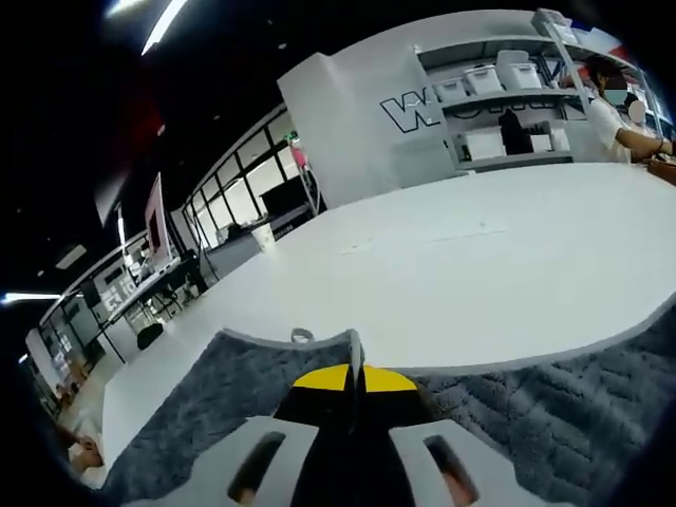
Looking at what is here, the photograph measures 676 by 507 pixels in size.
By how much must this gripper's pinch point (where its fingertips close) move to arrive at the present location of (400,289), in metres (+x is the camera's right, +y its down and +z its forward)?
(0.042, -0.027, 0.104)

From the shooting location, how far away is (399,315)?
19.2cm

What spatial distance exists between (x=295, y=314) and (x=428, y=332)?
0.143 m

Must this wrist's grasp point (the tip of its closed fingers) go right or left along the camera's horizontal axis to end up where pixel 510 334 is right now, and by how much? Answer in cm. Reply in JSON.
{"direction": "right", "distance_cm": 10.9}

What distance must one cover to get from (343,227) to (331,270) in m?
0.283

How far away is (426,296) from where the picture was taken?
210mm

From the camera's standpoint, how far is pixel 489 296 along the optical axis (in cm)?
17.9

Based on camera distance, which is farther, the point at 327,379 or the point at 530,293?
the point at 530,293

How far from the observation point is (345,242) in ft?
1.470

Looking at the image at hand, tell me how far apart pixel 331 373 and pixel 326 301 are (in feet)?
0.497

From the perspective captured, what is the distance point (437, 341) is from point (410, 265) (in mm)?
146

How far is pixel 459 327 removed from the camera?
0.510 ft

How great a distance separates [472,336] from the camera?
14.3 cm

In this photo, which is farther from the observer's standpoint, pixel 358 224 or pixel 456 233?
pixel 358 224

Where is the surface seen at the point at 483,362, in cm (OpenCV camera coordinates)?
(8.7, 6.5, 11.6)

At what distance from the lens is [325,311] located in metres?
0.228

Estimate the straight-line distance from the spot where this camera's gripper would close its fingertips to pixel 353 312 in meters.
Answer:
0.087

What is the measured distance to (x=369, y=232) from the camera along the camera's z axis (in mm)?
477

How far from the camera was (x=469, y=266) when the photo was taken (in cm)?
24.1

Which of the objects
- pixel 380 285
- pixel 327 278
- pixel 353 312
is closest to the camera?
pixel 353 312

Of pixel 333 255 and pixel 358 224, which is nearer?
pixel 333 255

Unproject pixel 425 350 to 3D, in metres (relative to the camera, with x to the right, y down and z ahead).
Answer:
(0.054, 0.063, 0.145)

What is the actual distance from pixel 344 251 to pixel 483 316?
27.2cm

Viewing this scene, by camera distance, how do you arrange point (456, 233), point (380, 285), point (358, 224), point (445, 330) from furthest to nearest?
point (358, 224) > point (456, 233) > point (380, 285) > point (445, 330)

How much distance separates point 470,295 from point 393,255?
0.155 m

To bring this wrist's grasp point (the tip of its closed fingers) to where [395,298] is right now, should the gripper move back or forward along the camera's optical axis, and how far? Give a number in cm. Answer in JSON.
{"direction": "forward", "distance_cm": 9.2}

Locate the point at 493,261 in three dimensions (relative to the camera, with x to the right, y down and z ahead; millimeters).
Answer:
(178, -2, 236)
